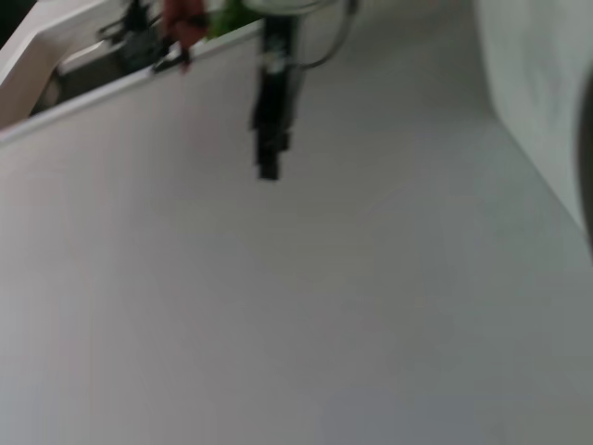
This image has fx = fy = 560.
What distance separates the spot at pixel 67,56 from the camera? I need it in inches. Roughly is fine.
41 inches
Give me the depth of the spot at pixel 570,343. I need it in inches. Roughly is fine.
15 inches
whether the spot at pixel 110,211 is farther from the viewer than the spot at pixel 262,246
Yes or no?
yes
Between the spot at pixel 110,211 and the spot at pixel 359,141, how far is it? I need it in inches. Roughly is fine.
12 inches
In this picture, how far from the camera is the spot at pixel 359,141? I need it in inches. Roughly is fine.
23 inches
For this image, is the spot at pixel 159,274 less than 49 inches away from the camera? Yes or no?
yes
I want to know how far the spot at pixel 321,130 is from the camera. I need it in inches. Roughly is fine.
25 inches
